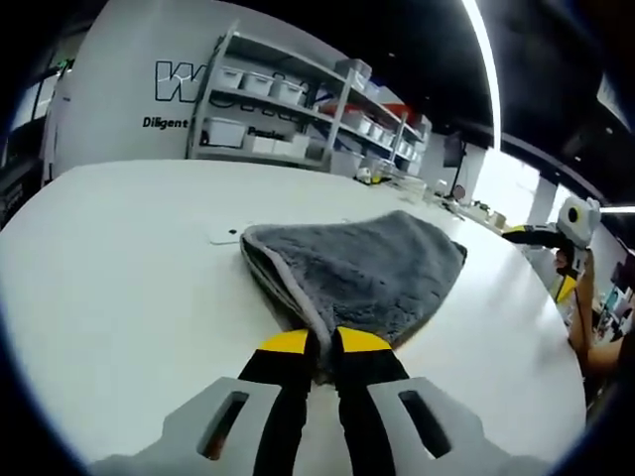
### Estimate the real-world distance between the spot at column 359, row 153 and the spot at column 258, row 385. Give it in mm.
approximately 4073 mm

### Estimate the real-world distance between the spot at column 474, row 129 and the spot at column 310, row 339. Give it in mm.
approximately 6084 mm

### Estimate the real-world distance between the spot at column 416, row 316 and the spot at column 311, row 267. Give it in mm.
approximately 96 mm

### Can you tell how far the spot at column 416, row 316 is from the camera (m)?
approximately 0.153 m

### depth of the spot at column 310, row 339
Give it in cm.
approximately 10.4 cm

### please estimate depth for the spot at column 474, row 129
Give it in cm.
approximately 377.6 cm

